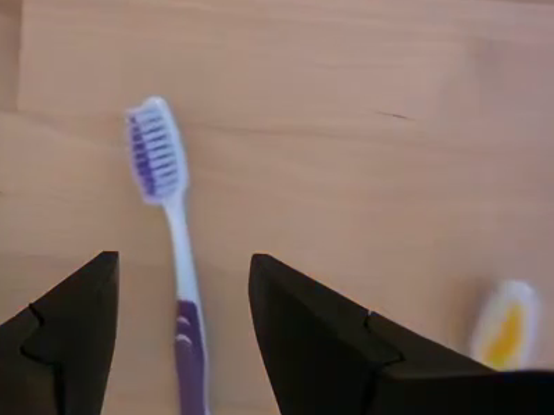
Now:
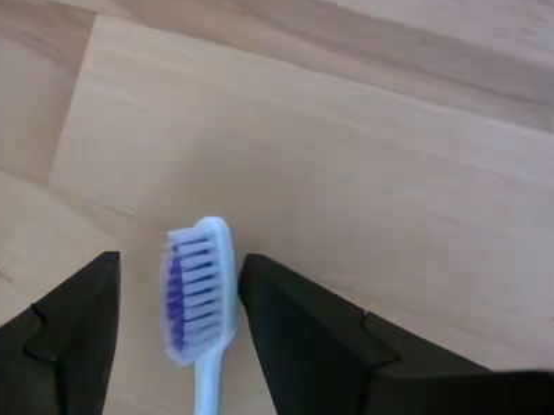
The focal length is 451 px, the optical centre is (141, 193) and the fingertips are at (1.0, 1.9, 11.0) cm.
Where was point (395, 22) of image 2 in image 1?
out of view
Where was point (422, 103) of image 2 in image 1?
out of view
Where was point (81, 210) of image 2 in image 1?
[50, 123]
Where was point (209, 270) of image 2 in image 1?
[160, 133]
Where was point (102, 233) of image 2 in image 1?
[72, 137]
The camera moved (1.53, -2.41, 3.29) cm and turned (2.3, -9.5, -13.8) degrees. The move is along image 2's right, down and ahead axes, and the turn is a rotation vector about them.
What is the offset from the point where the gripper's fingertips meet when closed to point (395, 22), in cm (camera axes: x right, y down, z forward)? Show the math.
In image 1: out of view, so can't triangulate
Depth ≈ 9.7 cm
Right of the camera = (x − centre x) × depth ÷ focal length = (395 − 141) × 9.7 ÷ 451 = 5.5 cm
Down from the camera = (y − centre y) × depth ÷ focal length = (22 − 193) × 9.7 ÷ 451 = -3.7 cm
Offset = (right, down, depth) − fingertips = (5.5, -3.7, 9.7) − (1.0, 1.9, 11.0) = (4.5, -5.6, -1.3) cm
Between the fingers? no
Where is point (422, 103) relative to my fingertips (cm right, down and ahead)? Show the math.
In image 1: out of view, so can't triangulate
Depth ≈ 9.6 cm
Right of the camera = (x − centre x) × depth ÷ focal length = (422 − 141) × 9.6 ÷ 451 = 6.0 cm
Down from the camera = (y − centre y) × depth ÷ focal length = (103 − 193) × 9.6 ÷ 451 = -1.9 cm
Offset = (right, down, depth) − fingertips = (6.0, -1.9, 9.6) − (1.0, 1.9, 11.0) = (5.0, -3.8, -1.4) cm
Between the fingers? no
